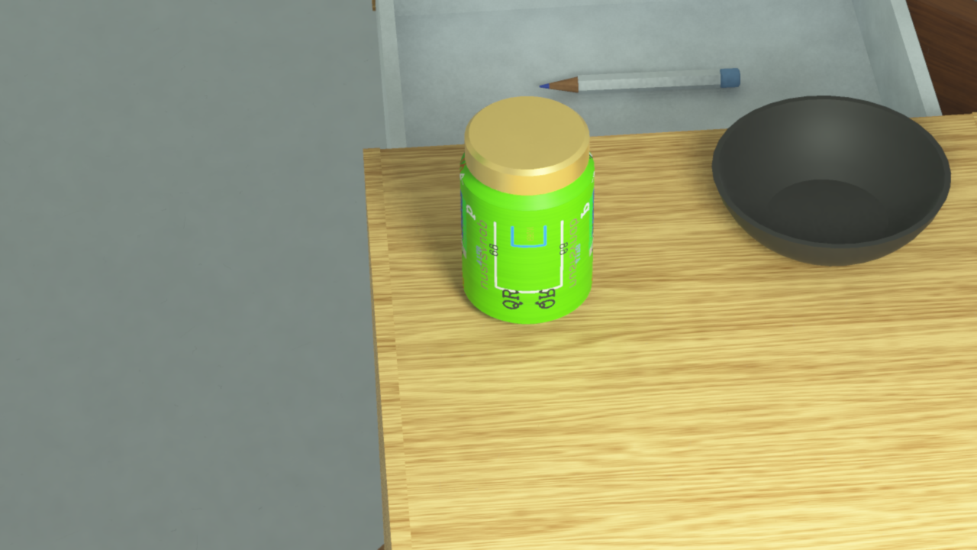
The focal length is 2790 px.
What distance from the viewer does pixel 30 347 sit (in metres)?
3.18

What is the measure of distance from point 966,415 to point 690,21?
1.444ft

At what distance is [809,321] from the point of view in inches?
50.72

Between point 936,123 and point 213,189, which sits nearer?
point 936,123

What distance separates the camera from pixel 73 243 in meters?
3.31

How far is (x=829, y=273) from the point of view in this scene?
4.307ft

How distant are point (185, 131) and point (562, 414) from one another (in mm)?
2271

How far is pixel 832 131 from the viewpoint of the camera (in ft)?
4.46

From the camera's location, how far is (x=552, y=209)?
123.7 centimetres

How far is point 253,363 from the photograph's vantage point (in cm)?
315.4

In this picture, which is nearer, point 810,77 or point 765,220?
point 765,220

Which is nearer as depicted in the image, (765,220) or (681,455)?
(681,455)

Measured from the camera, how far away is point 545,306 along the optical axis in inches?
50.20

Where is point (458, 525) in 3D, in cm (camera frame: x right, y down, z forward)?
(-1.3, 10.7, 119.6)

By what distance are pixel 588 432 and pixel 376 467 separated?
1.81 meters

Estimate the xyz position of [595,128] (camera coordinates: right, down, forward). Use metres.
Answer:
(0.059, -0.081, 1.544)

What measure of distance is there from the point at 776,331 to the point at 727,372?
36 mm

